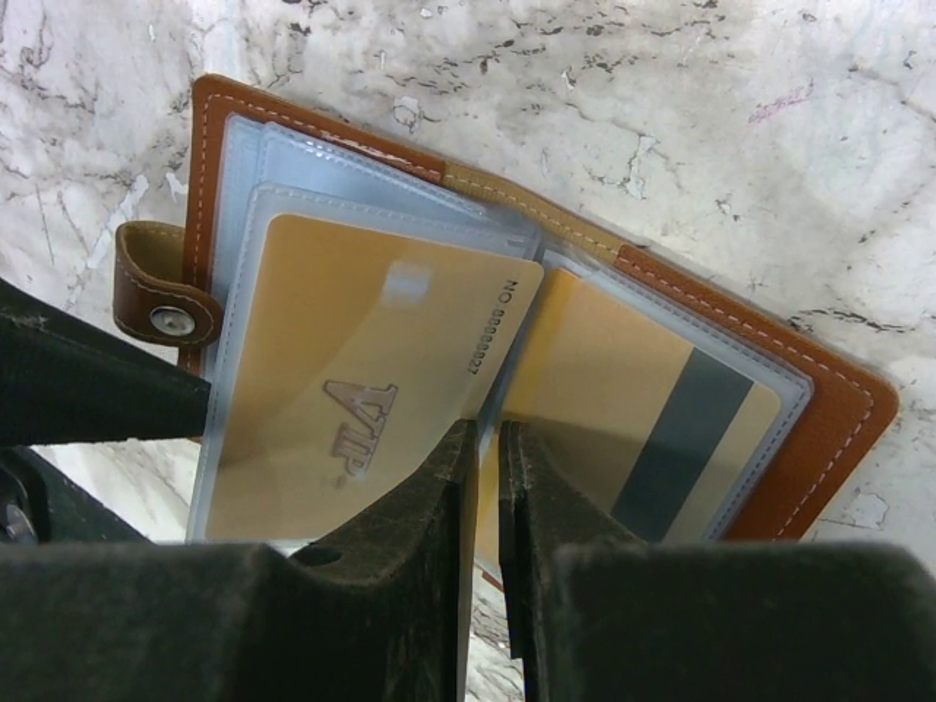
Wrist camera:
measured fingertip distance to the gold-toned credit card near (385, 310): 4 centimeters
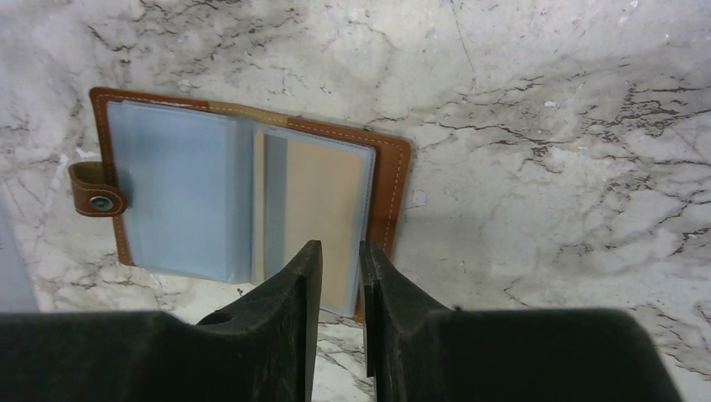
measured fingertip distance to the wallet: 7 centimeters
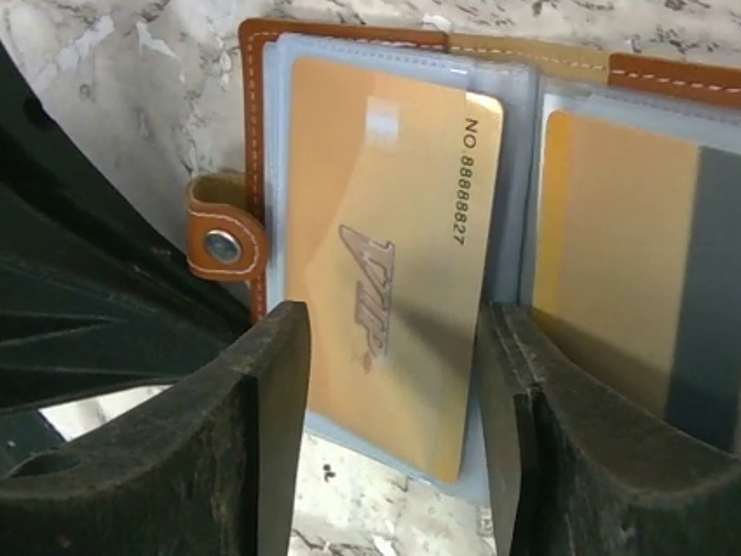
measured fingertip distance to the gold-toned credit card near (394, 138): 4 centimeters
